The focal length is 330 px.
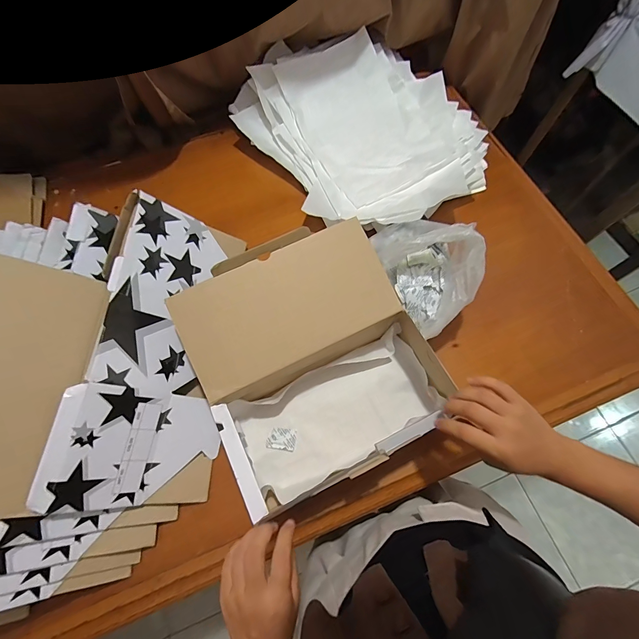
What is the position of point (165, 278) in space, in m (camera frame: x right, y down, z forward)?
(-0.223, -0.059, 0.479)

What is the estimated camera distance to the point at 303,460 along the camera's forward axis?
47.1 cm

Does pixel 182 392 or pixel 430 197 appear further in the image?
pixel 430 197

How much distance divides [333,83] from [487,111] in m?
0.378

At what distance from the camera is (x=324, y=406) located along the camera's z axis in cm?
49.5

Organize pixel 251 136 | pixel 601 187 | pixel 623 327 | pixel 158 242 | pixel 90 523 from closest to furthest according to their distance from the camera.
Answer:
pixel 90 523
pixel 158 242
pixel 623 327
pixel 251 136
pixel 601 187

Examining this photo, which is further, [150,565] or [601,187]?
[601,187]

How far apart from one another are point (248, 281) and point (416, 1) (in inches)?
26.04

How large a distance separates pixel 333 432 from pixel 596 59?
3.326 feet

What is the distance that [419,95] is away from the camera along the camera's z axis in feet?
2.167

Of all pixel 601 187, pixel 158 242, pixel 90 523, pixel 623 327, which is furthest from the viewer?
pixel 601 187

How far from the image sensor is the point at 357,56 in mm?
660

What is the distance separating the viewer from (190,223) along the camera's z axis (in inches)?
20.82

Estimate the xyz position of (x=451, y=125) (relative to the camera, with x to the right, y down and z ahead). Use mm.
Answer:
(252, -369, 632)

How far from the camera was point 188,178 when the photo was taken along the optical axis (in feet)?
2.189

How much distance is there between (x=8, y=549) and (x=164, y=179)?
0.611 m

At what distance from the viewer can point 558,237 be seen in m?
0.594

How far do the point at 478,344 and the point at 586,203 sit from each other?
116.4cm

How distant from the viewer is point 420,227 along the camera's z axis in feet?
1.678

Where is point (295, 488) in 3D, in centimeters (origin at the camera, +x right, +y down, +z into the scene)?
(-3.3, 23.2, 45.5)

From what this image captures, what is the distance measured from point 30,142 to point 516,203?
3.242 feet

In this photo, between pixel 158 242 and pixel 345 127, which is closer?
pixel 158 242

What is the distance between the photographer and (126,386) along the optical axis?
415 millimetres
